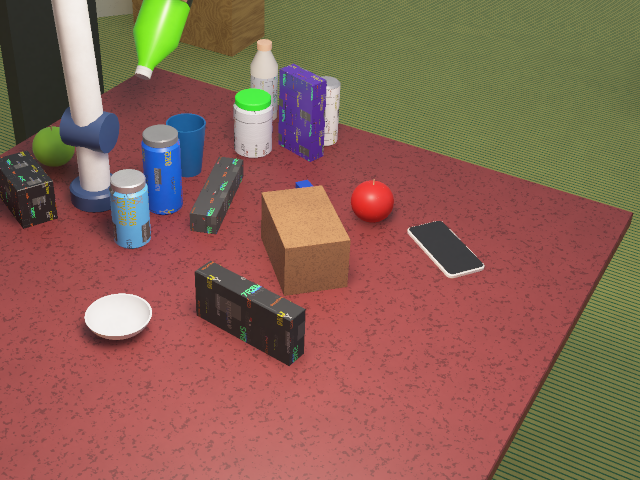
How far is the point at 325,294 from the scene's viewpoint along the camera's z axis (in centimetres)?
160.9

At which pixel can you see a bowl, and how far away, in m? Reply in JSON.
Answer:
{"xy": [118, 316], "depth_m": 1.537}

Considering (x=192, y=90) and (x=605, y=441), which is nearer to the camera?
(x=192, y=90)

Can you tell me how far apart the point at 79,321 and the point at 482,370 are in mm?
619

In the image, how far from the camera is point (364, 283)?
1.637 metres

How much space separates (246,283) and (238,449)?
26.4cm

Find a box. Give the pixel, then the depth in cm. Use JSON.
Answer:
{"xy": [302, 112], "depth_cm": 190.1}

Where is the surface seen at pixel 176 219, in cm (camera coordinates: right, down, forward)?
(-25.6, -3.7, 176.6)

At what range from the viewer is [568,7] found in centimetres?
464.1

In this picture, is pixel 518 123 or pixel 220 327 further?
pixel 518 123

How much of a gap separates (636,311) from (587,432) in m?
0.533

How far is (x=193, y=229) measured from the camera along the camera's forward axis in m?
1.735

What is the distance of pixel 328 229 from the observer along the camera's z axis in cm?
159.2

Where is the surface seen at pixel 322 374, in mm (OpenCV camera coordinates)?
(4, 197, 1456)

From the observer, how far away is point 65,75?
163.6 centimetres

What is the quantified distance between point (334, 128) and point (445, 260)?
431 mm

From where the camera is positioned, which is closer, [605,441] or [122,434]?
[122,434]

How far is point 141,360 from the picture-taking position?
146.4 centimetres

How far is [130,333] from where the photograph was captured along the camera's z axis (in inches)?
57.96
